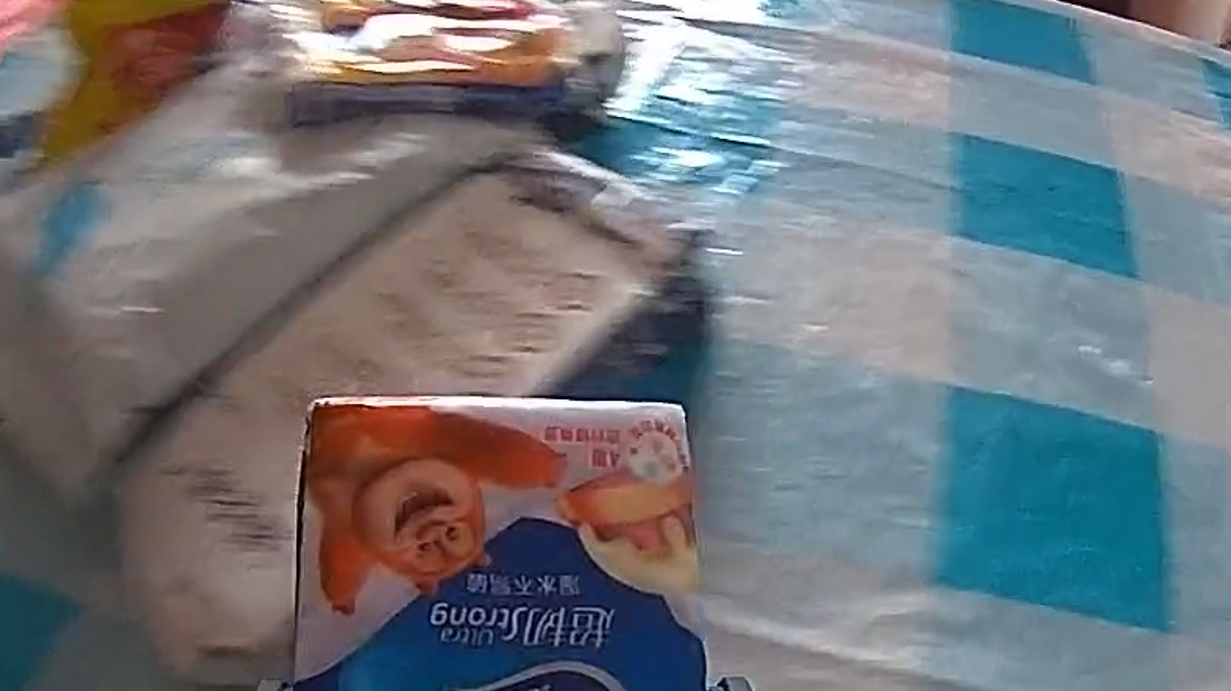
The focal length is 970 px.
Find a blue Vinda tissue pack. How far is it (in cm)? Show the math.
Pixel: (501, 680)
Edge pixels: (292, 679), (709, 679)
Size in pixels = 709 - 292 = 417 px
Physical size: about 5.1 cm
Depth = focal length * physical size / size in pixels = 970 * 5.1 / 417 = 11.9 cm
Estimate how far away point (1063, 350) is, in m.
0.212
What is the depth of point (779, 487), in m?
0.198
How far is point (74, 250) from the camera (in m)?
0.188
